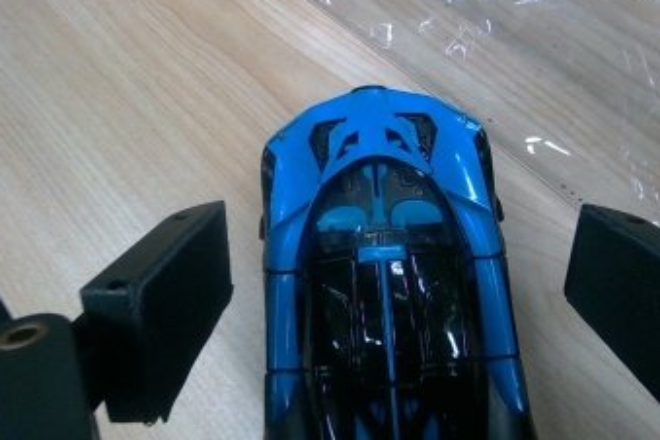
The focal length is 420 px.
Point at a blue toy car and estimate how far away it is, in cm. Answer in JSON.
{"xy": [394, 366], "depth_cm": 9.5}
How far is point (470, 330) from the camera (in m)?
0.101
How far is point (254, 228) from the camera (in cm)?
14.3
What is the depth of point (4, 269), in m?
0.145
